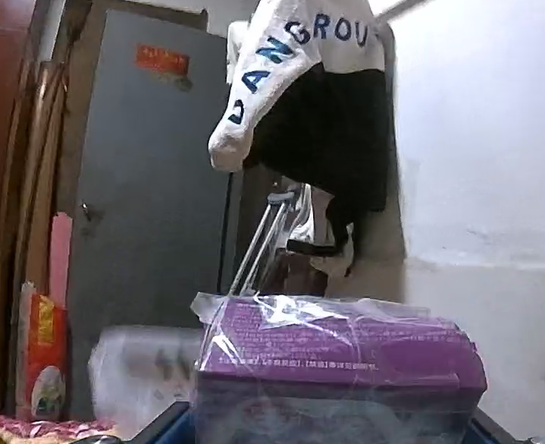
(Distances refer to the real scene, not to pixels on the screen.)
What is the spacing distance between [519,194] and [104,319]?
2.11 m

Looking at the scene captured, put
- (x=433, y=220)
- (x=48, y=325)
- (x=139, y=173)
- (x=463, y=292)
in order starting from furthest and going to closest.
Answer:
1. (x=139, y=173)
2. (x=48, y=325)
3. (x=433, y=220)
4. (x=463, y=292)

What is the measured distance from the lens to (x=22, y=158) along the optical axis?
2.43m

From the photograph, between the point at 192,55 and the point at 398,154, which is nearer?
the point at 398,154

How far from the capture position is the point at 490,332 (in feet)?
3.44

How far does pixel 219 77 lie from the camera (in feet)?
9.30

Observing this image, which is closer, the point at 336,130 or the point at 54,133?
the point at 336,130

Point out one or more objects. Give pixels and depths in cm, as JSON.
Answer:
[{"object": "white wall", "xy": [512, 164], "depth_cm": 105.6}, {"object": "grey door", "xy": [146, 170], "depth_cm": 270.7}, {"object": "purple box", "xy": [337, 383], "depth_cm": 11.9}]

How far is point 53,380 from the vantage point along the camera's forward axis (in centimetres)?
235.2

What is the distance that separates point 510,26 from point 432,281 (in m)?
0.60

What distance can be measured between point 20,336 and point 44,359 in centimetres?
14.9

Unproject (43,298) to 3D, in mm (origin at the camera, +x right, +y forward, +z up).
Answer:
(-1039, 2394, -323)

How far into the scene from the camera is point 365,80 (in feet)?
4.90

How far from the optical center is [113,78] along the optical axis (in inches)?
103.95

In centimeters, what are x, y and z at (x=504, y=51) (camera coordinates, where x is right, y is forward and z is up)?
(48.8, 110.8, 37.7)

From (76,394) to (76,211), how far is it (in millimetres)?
863

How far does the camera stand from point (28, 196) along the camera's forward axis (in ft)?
8.15

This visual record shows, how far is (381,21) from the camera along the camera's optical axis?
1610 millimetres
